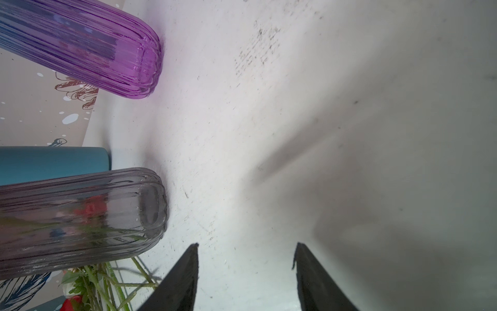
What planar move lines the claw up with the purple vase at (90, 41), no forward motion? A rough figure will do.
Move 19cm to the left and 11cm up.
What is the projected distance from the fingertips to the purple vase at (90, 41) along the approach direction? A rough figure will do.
18cm in the pointing direction.
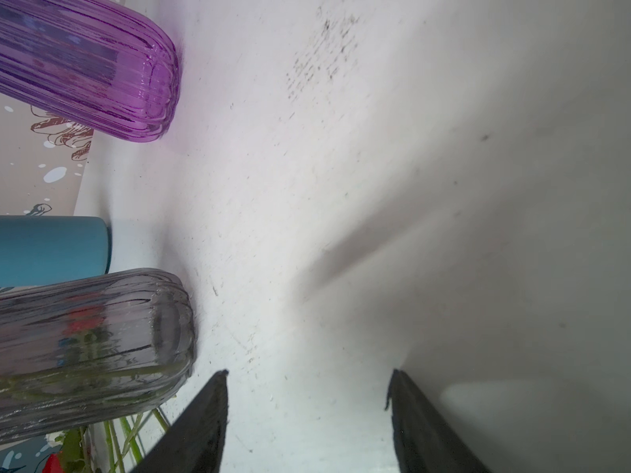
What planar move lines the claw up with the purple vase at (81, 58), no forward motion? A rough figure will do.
Move 18cm to the left and 11cm up.
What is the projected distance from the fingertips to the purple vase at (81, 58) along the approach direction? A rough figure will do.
19cm in the pointing direction.
